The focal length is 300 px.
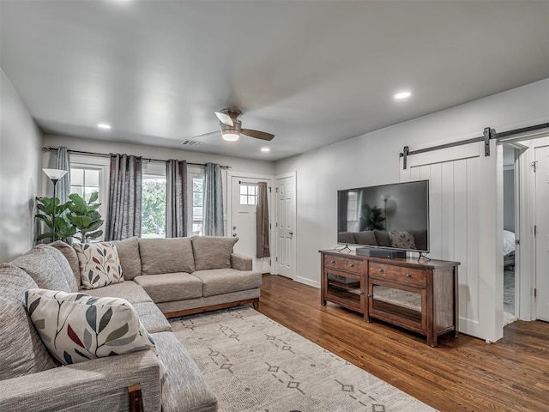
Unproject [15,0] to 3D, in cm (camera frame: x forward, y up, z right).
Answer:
(167, 116, -146)

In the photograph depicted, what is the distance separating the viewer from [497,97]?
295cm

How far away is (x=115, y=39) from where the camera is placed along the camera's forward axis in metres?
2.03

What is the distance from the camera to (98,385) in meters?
1.08

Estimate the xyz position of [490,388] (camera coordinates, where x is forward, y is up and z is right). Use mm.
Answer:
(2174, -1336, 1581)

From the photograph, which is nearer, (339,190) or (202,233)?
(339,190)

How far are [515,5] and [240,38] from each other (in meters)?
1.67

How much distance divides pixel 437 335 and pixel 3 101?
450 centimetres

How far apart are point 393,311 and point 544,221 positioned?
2182 millimetres

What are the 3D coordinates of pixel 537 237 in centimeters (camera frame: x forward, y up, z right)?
(360, -38, 319)

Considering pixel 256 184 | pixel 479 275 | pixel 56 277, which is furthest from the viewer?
pixel 256 184

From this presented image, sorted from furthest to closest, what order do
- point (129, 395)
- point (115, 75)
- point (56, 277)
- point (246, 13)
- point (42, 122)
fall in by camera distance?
1. point (42, 122)
2. point (115, 75)
3. point (56, 277)
4. point (246, 13)
5. point (129, 395)

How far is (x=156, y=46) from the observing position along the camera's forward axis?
6.98ft

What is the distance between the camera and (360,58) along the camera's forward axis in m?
2.31

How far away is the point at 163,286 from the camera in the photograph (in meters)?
3.45

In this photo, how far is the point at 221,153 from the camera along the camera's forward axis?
5762mm

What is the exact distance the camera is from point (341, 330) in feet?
10.8

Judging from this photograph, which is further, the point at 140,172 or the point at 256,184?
the point at 256,184

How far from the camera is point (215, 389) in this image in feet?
7.06

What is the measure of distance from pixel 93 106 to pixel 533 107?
4.42 meters

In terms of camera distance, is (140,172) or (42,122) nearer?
(42,122)

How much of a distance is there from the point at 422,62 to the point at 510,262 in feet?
16.1

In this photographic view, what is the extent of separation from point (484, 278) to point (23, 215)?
497 cm
